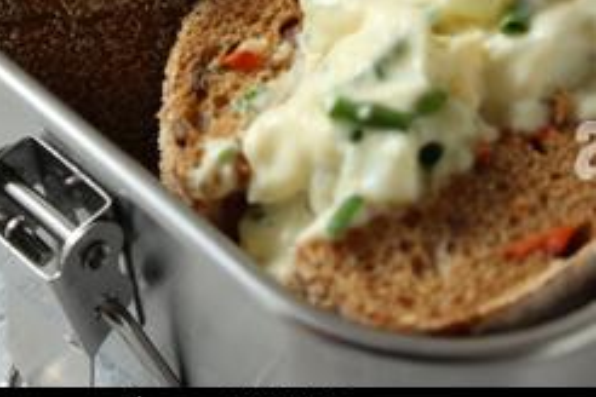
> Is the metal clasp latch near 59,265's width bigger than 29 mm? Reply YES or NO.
NO
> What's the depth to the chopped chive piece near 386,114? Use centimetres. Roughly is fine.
The chopped chive piece near 386,114 has a depth from the camera of 35 cm.
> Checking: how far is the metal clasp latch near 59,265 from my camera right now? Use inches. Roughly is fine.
The metal clasp latch near 59,265 appears at a camera distance of 14 in.
